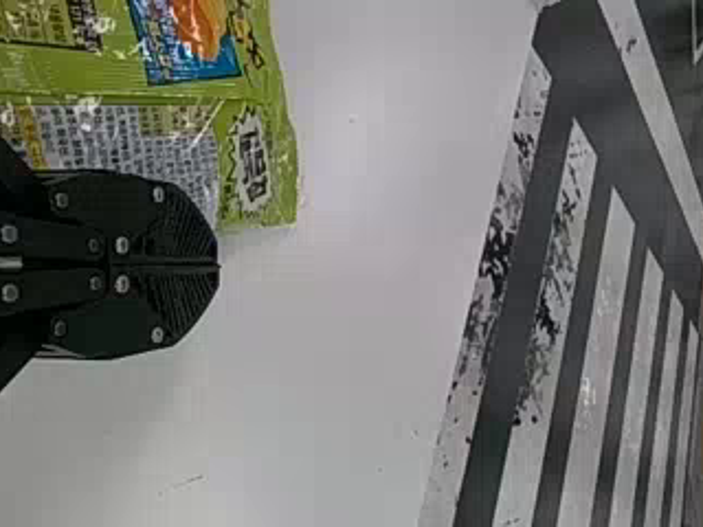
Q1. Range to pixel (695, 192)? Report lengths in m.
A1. 4.818 m.

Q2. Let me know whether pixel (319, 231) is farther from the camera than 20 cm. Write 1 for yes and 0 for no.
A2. 1

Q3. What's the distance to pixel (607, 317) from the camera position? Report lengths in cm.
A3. 297.2 cm.

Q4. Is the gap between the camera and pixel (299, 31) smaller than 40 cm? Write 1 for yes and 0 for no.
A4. 1

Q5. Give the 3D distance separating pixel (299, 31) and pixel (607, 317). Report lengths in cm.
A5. roughly 318.1 cm

